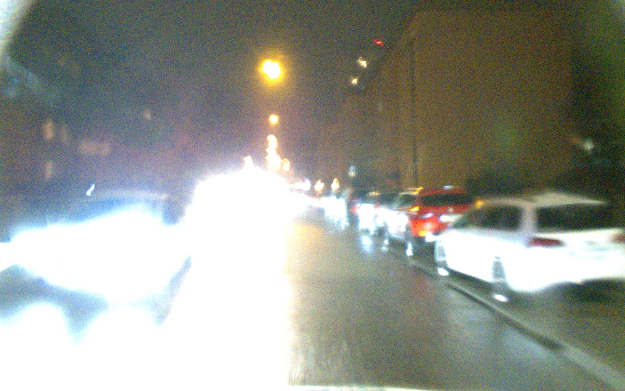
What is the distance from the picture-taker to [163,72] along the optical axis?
25.4m

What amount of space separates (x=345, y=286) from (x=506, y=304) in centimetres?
256

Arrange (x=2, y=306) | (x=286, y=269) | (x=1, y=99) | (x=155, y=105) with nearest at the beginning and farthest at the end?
(x=2, y=306) < (x=286, y=269) < (x=155, y=105) < (x=1, y=99)

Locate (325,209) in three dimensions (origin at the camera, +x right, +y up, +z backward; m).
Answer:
(0.56, -1.21, -39.55)

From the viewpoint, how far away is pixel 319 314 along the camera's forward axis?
672 centimetres

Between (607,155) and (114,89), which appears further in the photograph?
(607,155)

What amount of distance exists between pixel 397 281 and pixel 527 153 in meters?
36.7

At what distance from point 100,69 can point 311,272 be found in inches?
675

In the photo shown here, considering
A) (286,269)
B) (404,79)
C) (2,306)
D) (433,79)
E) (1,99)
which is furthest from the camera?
(404,79)

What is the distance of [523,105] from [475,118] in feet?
13.0

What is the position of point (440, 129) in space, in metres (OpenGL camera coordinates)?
(9.85, 4.81, -42.25)

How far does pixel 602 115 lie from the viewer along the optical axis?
1738cm

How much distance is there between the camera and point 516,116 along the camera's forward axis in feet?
139

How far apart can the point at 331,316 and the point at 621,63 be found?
1314 cm

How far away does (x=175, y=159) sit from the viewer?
171 feet

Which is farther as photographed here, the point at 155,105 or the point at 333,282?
the point at 155,105

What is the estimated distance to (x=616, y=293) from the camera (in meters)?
6.48

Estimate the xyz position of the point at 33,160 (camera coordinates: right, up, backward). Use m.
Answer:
(-20.68, 2.21, -38.29)

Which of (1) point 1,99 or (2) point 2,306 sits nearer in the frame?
(2) point 2,306

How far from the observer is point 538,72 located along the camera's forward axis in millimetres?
42449

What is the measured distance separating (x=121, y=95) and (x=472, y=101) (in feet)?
90.2

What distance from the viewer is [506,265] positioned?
24.1ft

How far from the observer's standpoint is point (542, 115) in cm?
4243
